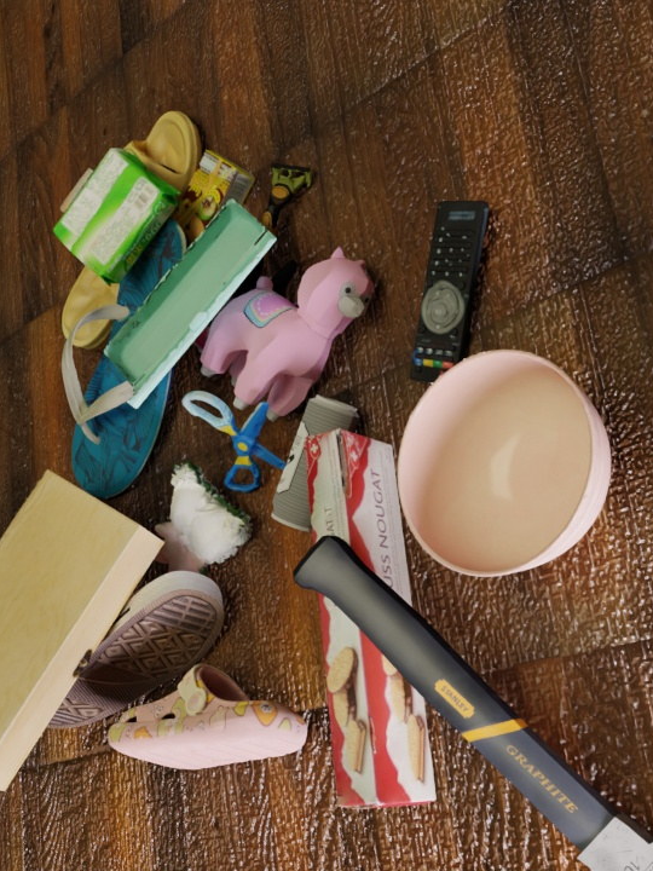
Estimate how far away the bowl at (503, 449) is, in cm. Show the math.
Edge pixels: (500, 349), (500, 576)
True size across the line of sight ≈ 15.4 cm
Apparent size = 576 - 349 = 227 px
Focal length ≈ 1110 px
Distance from the camera = focal length · true size / apparent size = 1110 · 15.4 / 227 = 75.3 cm
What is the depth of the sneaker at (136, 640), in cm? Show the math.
Edge pixels: (194, 571), (79, 727)
True size across the line of sight ≈ 17.9 cm
Apparent size = √((194 - 79)² + (727 - 571)²) = 194 px
Distance from the camera = focal length · true size / apparent size = 1110 · 17.9 / 194 = 102.4 cm
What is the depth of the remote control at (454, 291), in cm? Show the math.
Edge pixels: (463, 200), (432, 380)
True size across the line of sight ≈ 14.1 cm
Apparent size = √((463 - 432)² + (380 - 200)²) = 183 px
Distance from the camera = focal length · true size / apparent size = 1110 · 14.1 / 183 = 85.5 cm
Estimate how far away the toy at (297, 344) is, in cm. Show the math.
Edge pixels: (342, 248), (236, 408)
True size across the line of sight ≈ 16.3 cm
Apparent size = √((342 - 236)² + (408 - 248)²) = 192 px
Distance from the camera = focal length · true size / apparent size = 1110 · 16.3 / 192 = 94.2 cm
